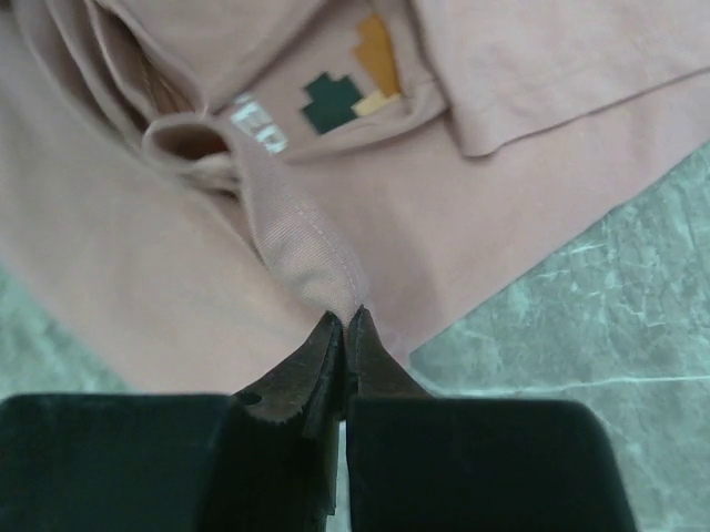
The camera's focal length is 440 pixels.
Tell me the distance between the camera and point <323, 323>.

12.5 cm

How far away does point <495, 26> sit from the point where this was shot?

19.7 cm

What's the depth of point <622, 358> in this frame?

23.0 cm

Depth of point <653, 94> from the viewer?

20.3 cm

Say whether point <80, 287> is located less than 30 cm from the camera that shot this.

yes

